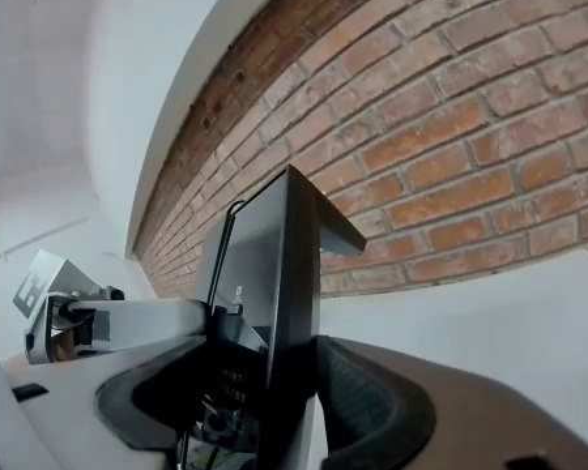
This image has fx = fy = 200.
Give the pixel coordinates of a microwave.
I can't spot any microwave.

Where in the image can you see the slab?
(x=278, y=328)

